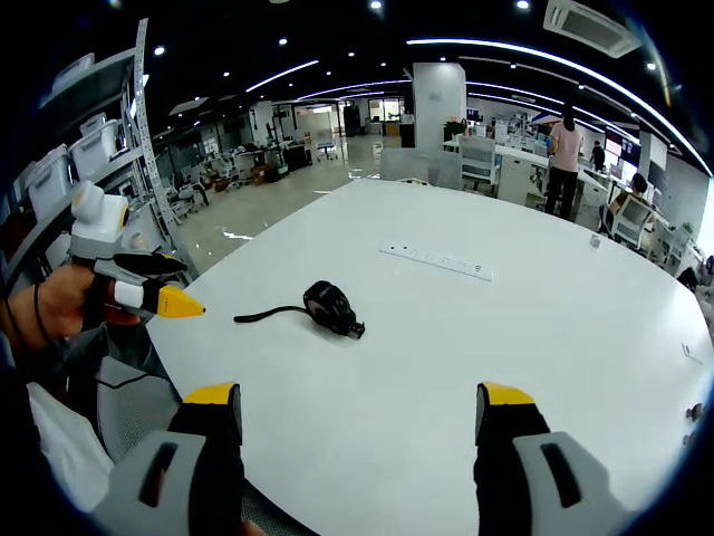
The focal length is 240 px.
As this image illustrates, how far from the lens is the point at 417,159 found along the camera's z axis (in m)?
1.11

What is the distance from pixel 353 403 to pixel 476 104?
22.751 feet

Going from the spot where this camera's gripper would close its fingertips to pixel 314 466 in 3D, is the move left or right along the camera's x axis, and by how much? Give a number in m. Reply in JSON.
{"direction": "left", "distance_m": 0.068}

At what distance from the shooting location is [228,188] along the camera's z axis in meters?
4.29

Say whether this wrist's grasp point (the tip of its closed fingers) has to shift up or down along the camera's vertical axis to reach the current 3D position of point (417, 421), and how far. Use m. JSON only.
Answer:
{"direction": "down", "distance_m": 0.143}

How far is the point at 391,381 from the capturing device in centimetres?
33.8

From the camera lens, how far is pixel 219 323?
1.495 ft

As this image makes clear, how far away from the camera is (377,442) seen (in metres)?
0.26

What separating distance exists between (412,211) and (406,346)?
22.02 inches

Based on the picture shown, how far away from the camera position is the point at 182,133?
3.65 meters

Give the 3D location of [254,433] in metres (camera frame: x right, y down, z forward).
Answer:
(-0.161, 0.237, 0.271)

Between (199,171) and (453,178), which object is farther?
(199,171)

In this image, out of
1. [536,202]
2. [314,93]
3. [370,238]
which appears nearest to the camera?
[370,238]

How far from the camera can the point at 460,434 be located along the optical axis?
9.97 inches

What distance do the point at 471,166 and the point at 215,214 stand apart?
386.7cm

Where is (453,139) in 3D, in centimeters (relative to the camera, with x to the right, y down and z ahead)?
(141.1, -210.7, 299.8)

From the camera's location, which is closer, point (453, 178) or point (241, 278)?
point (241, 278)

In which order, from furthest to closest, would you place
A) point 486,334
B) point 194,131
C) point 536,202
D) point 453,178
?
1. point 194,131
2. point 536,202
3. point 453,178
4. point 486,334

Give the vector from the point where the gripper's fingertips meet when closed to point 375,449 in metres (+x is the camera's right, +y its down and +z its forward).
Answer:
(0.014, 0.170, 0.128)

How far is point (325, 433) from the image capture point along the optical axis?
276 mm

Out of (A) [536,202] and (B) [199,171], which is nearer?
(A) [536,202]

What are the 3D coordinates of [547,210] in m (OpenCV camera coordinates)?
(2.326, -0.823, 2.207)

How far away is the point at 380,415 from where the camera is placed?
29.4 centimetres

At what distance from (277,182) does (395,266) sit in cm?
441.4

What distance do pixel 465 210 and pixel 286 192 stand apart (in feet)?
11.29

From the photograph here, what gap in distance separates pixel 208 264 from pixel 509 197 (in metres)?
3.80

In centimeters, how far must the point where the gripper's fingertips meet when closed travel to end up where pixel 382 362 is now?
25.5
